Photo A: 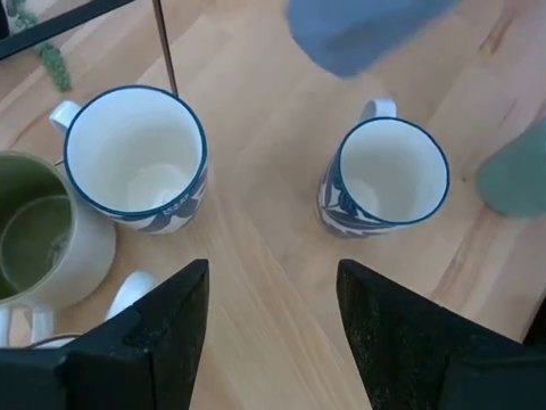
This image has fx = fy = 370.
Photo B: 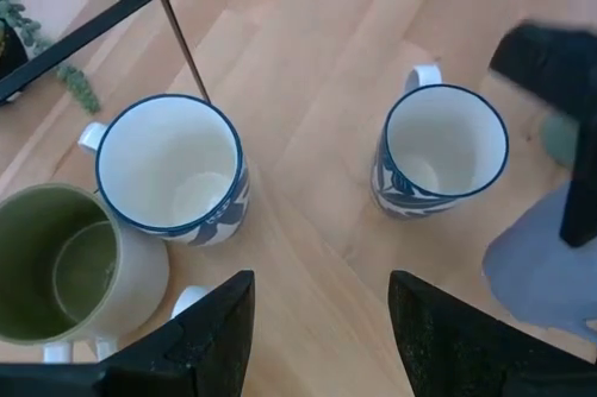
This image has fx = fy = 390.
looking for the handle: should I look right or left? left
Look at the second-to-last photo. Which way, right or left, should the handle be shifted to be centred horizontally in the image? left
